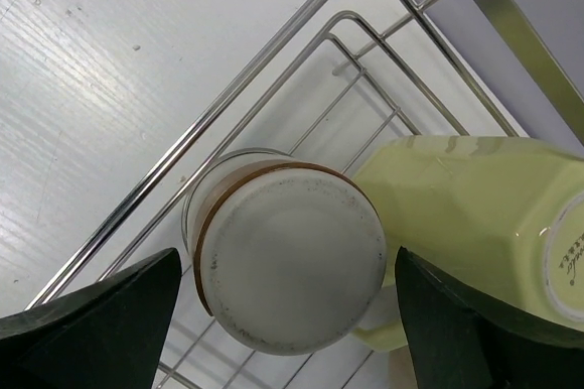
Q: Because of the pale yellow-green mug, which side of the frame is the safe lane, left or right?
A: Left
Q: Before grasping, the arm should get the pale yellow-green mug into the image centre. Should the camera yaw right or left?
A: Right
